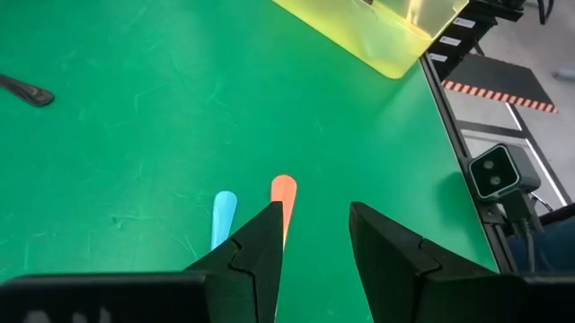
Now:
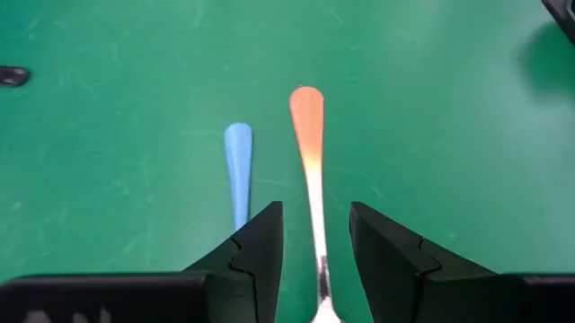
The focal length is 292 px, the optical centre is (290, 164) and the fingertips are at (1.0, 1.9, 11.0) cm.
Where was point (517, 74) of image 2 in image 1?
[432, 204]
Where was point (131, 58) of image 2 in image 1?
[149, 112]
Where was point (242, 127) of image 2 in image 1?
[230, 195]
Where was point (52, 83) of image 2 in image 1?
[73, 113]
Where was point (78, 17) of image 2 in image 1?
[110, 62]
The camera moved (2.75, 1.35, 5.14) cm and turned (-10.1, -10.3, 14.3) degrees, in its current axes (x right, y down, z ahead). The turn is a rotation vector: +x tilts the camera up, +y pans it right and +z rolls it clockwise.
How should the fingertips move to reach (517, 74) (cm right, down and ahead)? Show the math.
Same point in image 1: (432, 204)
Lens distortion: small
Without the rotation = (432, 204) rotated by (10.1, 10.3, -14.3) degrees = (504, 107)
Shift in y = 107 - 74 = 33 px
Pixels from centre = 107 - 164 = -57 px
Depth = (focal length * move down - pixels from centre * move ahead) / shift = (292 * 1.35 - (-57) * 5.14) / 33 = (394.2 - (-292.98)) / 33 = 687.18 / 33 = 20.8 cm
Right of the camera ≈ 16.5 cm
Down from the camera ≈ -6.5 cm
From the fingertips = (right, down, depth) - fingertips = (16.5, -6.5, 20.8) - (1.0, 1.9, 11.0) = (15.5, -8.4, 9.8) cm
Between the fingers? no
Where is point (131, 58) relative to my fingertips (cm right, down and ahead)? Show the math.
Same point in image 1: (149, 112)
Lens distortion: small
Without the rotation = (149, 112) rotated by (10.1, 10.3, -14.3) degrees = (191, 92)
Shift in x = 191 - 131 = 60 px
Pixels from centre = 191 - 290 = -99 px
Depth = (focal length * move right - pixels from centre * move ahead) / shift = (292 * 2.75 - (-99) * 5.14) / 60 = (803 - (-508.86)) / 60 = 1311.86 / 60 = 21.9 cm
Right of the camera ≈ -12.1 cm
Down from the camera ≈ -8.0 cm
From the fingertips = (right, down, depth) - fingertips = (-12.1, -8.0, 21.9) - (1.0, 1.9, 11.0) = (-13.1, -9.9, 10.9) cm
Between the fingers? no
